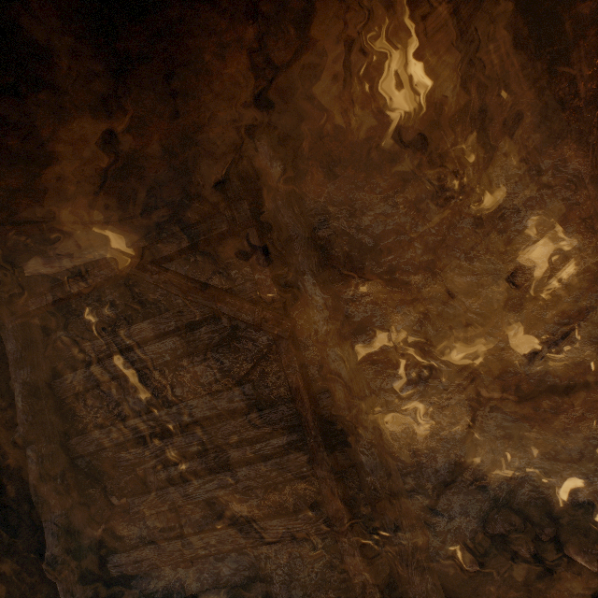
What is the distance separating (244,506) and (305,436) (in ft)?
3.86

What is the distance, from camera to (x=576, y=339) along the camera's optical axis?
2.89 metres

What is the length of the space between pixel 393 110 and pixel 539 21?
1.11 metres

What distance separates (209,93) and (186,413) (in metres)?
2.92

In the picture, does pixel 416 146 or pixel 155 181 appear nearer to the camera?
pixel 416 146

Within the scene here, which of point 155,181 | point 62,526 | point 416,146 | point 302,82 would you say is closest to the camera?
point 302,82

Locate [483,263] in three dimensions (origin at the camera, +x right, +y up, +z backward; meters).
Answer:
(1.75, 0.33, -2.84)

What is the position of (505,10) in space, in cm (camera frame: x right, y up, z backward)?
(152, 211, -219)

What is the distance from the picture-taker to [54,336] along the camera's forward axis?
389 cm

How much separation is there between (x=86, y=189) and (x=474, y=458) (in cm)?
473

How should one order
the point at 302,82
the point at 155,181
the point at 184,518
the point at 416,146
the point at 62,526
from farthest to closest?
the point at 184,518 → the point at 62,526 → the point at 155,181 → the point at 416,146 → the point at 302,82

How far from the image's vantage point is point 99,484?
3.76 metres

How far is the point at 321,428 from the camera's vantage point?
8.98ft

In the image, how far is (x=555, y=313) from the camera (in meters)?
2.88

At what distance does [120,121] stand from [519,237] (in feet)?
11.8

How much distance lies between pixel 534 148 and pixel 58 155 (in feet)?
13.1

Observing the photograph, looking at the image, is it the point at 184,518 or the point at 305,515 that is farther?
the point at 184,518

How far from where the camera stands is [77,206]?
2.84m

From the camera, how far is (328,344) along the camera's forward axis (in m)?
2.62

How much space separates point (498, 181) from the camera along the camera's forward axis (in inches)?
115

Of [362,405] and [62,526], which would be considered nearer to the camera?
[362,405]

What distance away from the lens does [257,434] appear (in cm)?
302

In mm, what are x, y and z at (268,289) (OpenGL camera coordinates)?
(-286, 92, -2814)
